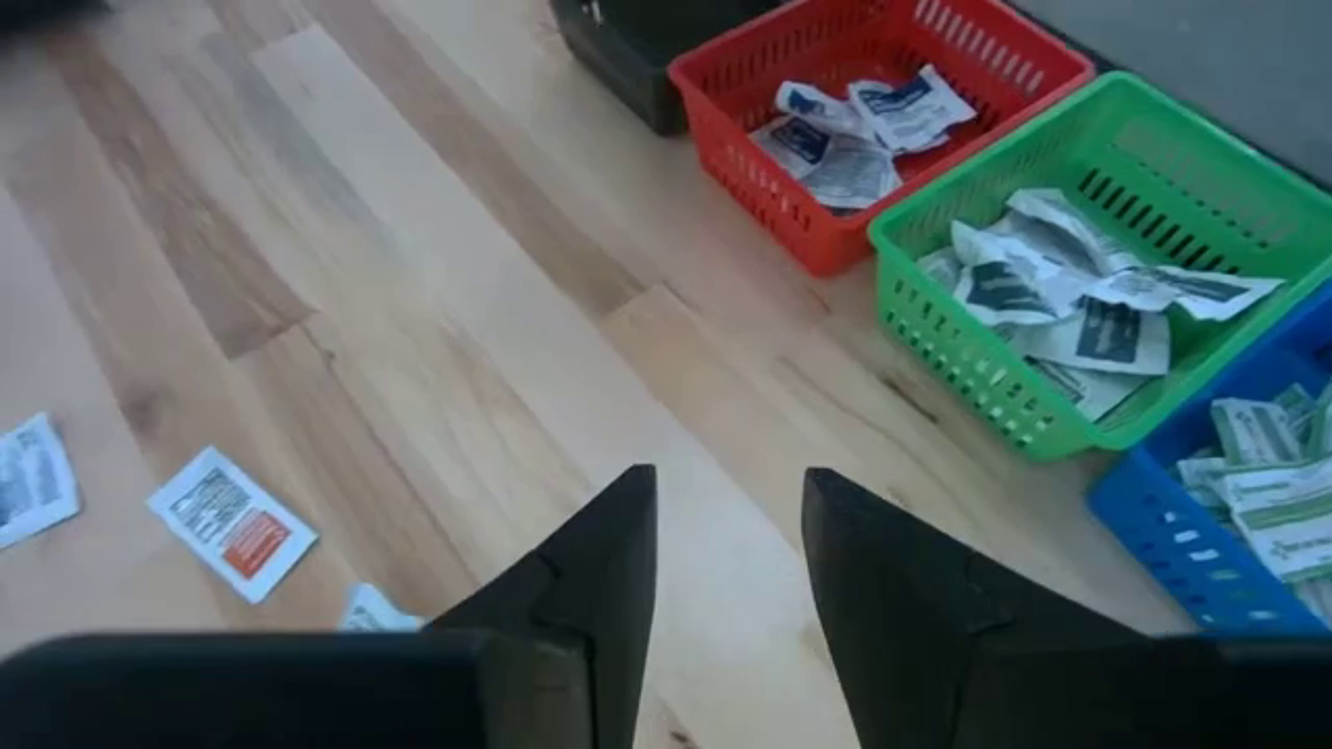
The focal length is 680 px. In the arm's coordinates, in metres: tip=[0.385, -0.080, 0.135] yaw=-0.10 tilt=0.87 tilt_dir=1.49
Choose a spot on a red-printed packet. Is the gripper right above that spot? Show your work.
Red-printed packet: pixel (238, 529)
Where the gripper would land: (703, 632)
Offset right in the image ≈ -0.173 m
Offset up in the image ≈ 0.034 m
Image right, in the arm's axes = (cos(yaw), sin(yaw)) = (cos(-0.10), sin(-0.10)) = (0.995, -0.100)
Image up, in the arm's axes = (-sin(yaw), cos(yaw)) = (0.100, 0.995)
Move = offset right * image right + offset up * image up = -0.173 * (0.995, -0.100) + 0.034 * (0.100, 0.995) = (-0.169, 0.051) m
Goal = tip + move = (0.385, -0.080) + (-0.169, 0.051) = (0.216, -0.029) m
Distance to move = sqrt((-0.169)^2 + 0.051^2) = 0.177 m
Lined up (within 0.02 m)? 0.177 >= 0.02, so no
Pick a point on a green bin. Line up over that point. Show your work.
Green bin: pixel (1176, 188)
Where the gripper would land: (703, 632)
Offset right in the image ≈ 0.206 m
Offset up in the image ≈ 0.175 m
Image right, in the arm's axes = (cos(yaw), sin(yaw)) = (cos(-0.10), sin(-0.10)) = (0.995, -0.100)
Image up, in the arm's axes = (-sin(yaw), cos(yaw)) = (0.100, 0.995)
Move = offset right * image right + offset up * image up = 0.206 * (0.995, -0.100) + 0.175 * (0.100, 0.995) = (0.222, 0.154) m
Goal = tip + move = (0.385, -0.080) + (0.222, 0.154) = (0.607, 0.074) m
Distance to move = sqrt(0.222^2 + 0.154^2) = 0.270 m
Lined up already (within 0.02 m)? 0.270 >= 0.02, so no
